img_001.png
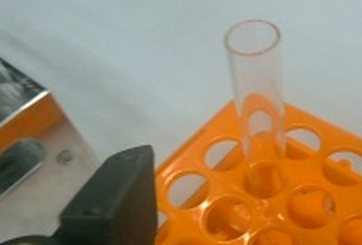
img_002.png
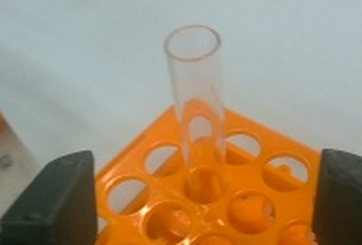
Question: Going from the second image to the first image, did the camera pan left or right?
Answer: left

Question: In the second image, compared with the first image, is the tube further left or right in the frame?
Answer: left

